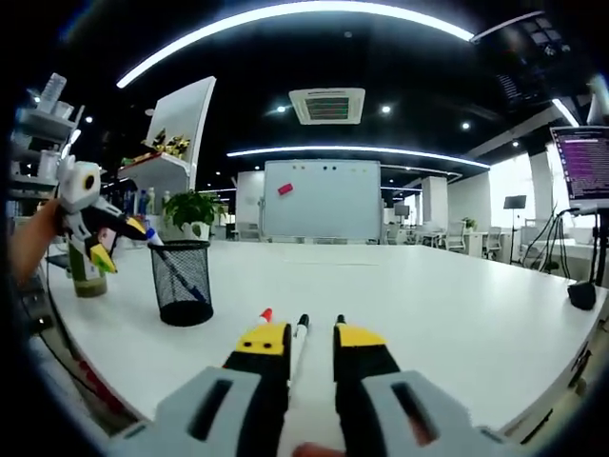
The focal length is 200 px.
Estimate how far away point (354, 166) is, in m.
1.436
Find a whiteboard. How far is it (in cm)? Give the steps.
Position in the image: (323, 201)
Endpoints: (264, 198), (382, 201)
Apparent size = sqrt((382 - 264)^2 + (201 - 198)^2) = 118 px
Real size: about 89.3 cm
Depth = focal length * real size / apparent size = 200 * 89.3 / 118 = 151.4 cm
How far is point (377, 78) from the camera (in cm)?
221.2
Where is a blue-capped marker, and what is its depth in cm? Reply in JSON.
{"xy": [151, 234], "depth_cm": 17.5}
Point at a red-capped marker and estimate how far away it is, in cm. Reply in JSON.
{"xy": [265, 315], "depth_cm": 22.0}
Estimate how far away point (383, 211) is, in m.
1.440
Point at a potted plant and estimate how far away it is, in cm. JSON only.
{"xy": [196, 208], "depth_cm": 87.7}
